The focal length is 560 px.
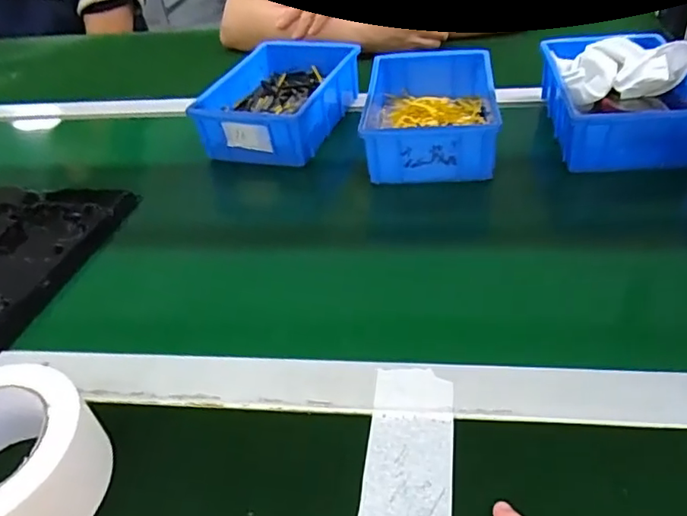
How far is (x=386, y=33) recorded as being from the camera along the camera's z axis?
2.716 ft

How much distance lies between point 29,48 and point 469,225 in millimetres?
828

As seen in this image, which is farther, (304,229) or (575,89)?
(304,229)

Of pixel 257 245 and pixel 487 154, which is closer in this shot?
pixel 487 154

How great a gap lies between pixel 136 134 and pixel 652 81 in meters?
1.28

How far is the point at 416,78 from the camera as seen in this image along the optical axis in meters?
0.69

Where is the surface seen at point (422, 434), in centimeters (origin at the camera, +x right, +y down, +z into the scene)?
(4.9, 10.9, 34.6)

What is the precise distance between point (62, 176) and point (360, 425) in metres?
1.27

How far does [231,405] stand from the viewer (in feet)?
1.26

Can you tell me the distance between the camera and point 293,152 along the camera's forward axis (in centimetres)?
61.4

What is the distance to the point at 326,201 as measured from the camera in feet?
2.12

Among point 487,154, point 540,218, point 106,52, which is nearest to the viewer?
point 487,154

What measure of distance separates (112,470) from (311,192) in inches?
14.49

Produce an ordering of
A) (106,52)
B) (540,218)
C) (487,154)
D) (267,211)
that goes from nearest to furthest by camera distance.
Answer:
1. (487,154)
2. (540,218)
3. (267,211)
4. (106,52)

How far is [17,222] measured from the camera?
592mm

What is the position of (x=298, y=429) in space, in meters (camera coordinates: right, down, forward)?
(-0.029, 0.110, 0.364)

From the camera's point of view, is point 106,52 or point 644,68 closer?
point 644,68

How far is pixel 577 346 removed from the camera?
1.914ft

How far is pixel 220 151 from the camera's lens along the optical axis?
652 millimetres

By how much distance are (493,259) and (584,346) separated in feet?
0.44

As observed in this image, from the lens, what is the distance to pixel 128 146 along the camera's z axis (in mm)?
1505

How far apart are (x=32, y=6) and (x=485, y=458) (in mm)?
1326

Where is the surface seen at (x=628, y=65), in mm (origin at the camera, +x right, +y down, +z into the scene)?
(296, -199, 567)
